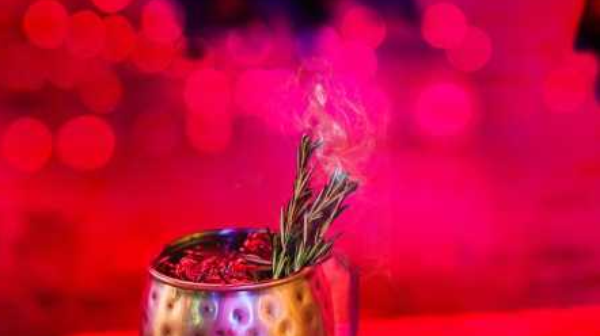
> what depth is the mug handle at
64 cm
> Along the viewing direction, how far away is the rosemary sprig at pixel (308, 216)?
59 cm
